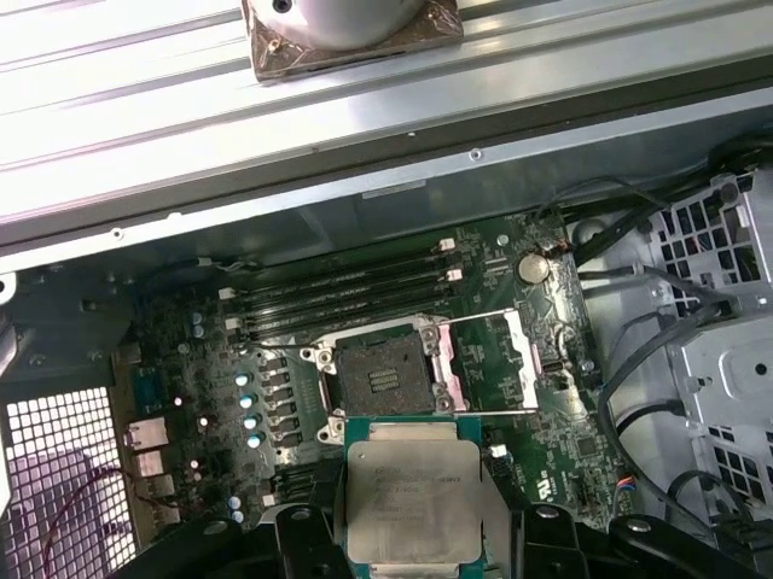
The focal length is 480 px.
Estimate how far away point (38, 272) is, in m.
0.207
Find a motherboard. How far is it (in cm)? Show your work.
Position in the image: (460, 320)
Edges: (132, 444), (600, 363)
Size in pixels = √((600 - 132)² + (444 - 363)²) = 475 px
Physical size ≈ 30.3 cm
Distance from the camera = focal length · physical size / size in pixels = 480 · 30.3 / 475 = 30.6 cm
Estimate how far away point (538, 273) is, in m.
0.318
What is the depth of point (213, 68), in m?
0.361
